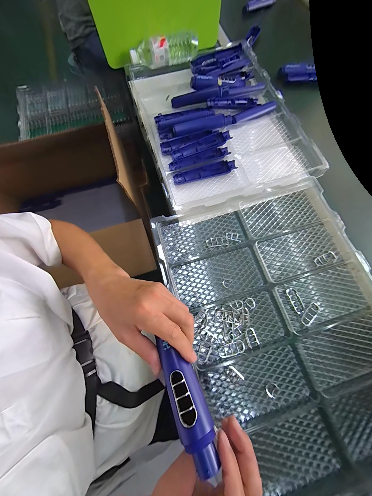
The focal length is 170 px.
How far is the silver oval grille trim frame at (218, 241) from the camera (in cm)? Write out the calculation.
Edge pixels: (205, 243), (228, 241)
True size ≈ 5.4 cm
Size in pixels = sqrt((228 - 205)^2 + (243 - 241)^2) = 23 px
Distance from the camera = focal length * true size / size in pixels = 170 * 5.4 / 23 = 39.9 cm
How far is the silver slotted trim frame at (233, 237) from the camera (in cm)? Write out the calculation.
Edge pixels: (225, 236), (241, 239)
True size ≈ 3.7 cm
Size in pixels = sqrt((241 - 225)^2 + (239 - 236)^2) = 16 px
Distance from the camera = focal length * true size / size in pixels = 170 * 3.7 / 16 = 39.3 cm
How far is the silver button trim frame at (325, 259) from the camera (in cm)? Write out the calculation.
Edge pixels: (315, 264), (336, 254)
True size ≈ 5.5 cm
Size in pixels = sqrt((336 - 315)^2 + (264 - 254)^2) = 23 px
Distance from the camera = focal length * true size / size in pixels = 170 * 5.5 / 23 = 40.7 cm
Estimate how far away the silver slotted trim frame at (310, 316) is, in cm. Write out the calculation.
Edge pixels: (317, 304), (303, 324)
True size ≈ 5.3 cm
Size in pixels = sqrt((317 - 303)^2 + (324 - 304)^2) = 24 px
Distance from the camera = focal length * true size / size in pixels = 170 * 5.3 / 24 = 37.5 cm
